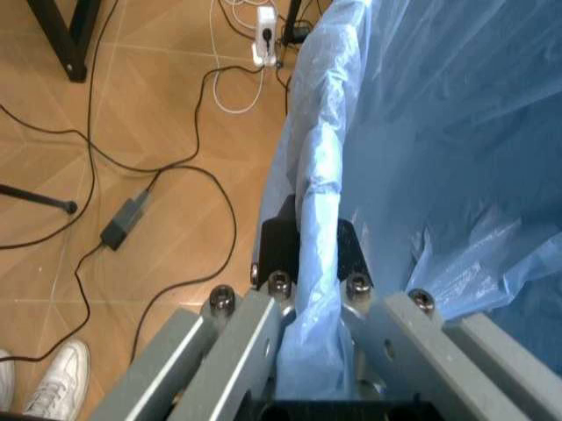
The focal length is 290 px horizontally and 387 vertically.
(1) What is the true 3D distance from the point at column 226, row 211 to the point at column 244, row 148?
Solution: 20.7 centimetres.
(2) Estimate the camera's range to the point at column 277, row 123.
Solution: 113.7 centimetres.
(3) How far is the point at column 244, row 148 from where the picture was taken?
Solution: 108.3 centimetres.
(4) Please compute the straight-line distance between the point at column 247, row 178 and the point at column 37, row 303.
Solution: 68.9 centimetres.
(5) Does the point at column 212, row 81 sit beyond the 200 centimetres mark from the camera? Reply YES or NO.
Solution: NO.
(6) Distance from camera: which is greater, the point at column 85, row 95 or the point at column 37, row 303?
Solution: The point at column 85, row 95.
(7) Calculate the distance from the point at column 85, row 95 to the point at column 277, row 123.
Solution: 72.6 centimetres.
